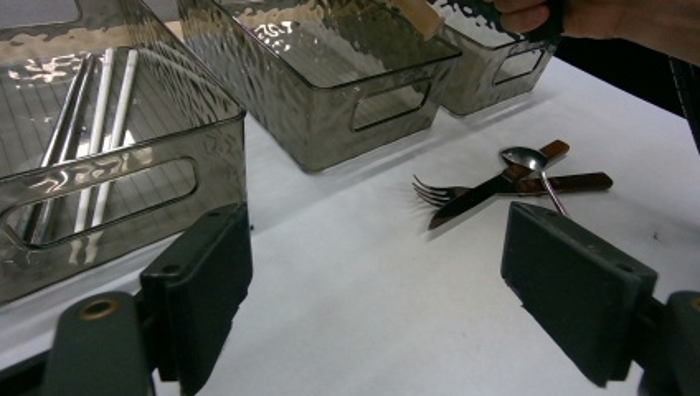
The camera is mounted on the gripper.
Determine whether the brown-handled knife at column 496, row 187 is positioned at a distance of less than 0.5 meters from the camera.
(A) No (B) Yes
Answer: (B) Yes
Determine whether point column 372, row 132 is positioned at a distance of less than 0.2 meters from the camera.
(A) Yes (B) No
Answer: (B) No
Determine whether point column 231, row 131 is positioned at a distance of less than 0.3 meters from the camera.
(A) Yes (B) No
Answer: (A) Yes
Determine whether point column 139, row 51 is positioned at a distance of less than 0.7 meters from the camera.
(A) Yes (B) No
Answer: (A) Yes
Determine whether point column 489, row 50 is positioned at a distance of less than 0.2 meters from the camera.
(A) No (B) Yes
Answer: (A) No
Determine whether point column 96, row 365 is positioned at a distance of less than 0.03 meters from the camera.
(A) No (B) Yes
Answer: (A) No
